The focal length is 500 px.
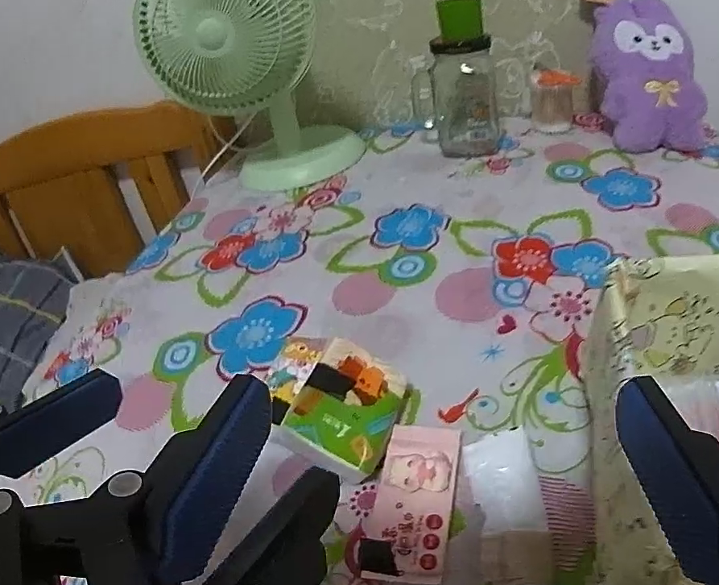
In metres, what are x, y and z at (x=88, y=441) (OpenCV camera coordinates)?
(-0.210, 0.116, 0.328)

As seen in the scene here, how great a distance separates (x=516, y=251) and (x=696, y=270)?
0.21 m

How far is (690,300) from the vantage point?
0.668 feet

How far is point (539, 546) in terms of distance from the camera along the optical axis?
0.657ft

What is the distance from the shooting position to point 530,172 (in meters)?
0.50

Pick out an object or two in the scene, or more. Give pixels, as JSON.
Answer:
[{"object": "clear wrapped pack", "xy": [504, 470]}]

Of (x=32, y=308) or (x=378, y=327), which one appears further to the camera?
(x=32, y=308)

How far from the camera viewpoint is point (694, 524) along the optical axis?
0.214 feet

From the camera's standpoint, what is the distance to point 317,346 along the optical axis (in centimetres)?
33.0

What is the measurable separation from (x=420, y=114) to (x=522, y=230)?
33.7 cm

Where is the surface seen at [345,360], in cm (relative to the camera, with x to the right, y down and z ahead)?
(-0.8, 3.9, 28.6)

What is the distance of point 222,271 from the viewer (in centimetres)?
47.5

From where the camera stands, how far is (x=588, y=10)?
0.53 m

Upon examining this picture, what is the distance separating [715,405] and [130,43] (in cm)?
89.5

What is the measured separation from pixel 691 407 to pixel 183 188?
2.744 ft

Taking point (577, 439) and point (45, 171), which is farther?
point (45, 171)

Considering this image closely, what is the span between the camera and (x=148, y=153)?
2.573 ft

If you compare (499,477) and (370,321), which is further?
(370,321)
